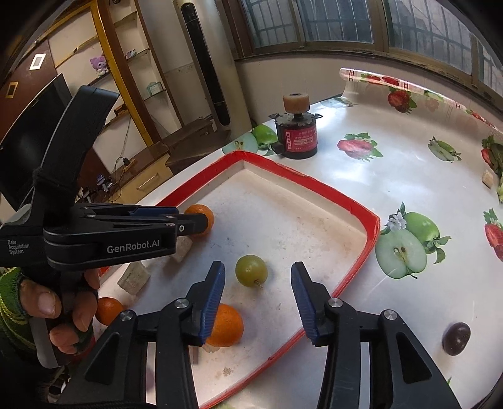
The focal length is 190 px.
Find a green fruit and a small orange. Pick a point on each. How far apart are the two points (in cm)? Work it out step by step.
Green fruit: at (251, 270), depth ≈ 14.6 cm
Small orange: at (108, 310), depth ≈ 13.3 cm
Difference in the image plane ≈ 15.1 cm
Depth difference = 14.6 − 13.3 = 1.3 cm
Distance = √(difference in the image plane² + depth difference²) = √(15.1² + 1.3²) = 15.2 cm
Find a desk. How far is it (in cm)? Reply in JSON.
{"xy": [393, 176], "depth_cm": 20.4}
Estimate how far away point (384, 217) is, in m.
0.171
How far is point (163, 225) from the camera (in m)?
0.100
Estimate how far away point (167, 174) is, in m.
1.573
